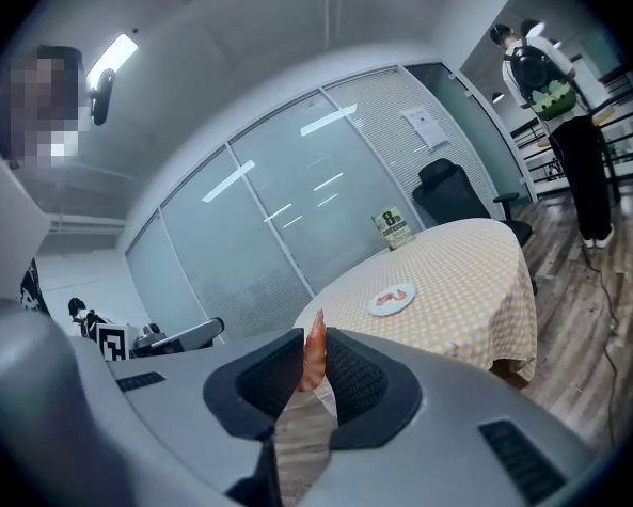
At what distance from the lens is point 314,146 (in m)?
1.236

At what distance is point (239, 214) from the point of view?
1.309m

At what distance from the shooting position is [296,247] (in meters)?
1.296

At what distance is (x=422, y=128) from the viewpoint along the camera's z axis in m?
1.133

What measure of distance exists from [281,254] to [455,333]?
1.219 metres

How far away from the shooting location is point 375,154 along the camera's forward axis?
47.29 inches

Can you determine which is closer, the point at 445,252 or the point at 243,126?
the point at 445,252

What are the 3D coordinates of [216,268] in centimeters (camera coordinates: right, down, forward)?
(-93.1, 14.2, 135.1)

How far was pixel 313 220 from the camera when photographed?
1.275 meters

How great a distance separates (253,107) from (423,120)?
170.7 cm

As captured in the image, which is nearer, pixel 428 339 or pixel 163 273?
pixel 428 339

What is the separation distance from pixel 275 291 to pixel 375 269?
2.795 feet

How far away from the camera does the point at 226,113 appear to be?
125.8 centimetres

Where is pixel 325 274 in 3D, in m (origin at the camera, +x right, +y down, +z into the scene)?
(0.069, 0.173, 1.291)

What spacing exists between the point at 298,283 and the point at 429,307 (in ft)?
3.527

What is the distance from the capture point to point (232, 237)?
1325 millimetres

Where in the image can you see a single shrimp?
(313, 357)

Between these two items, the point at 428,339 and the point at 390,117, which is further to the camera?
the point at 390,117
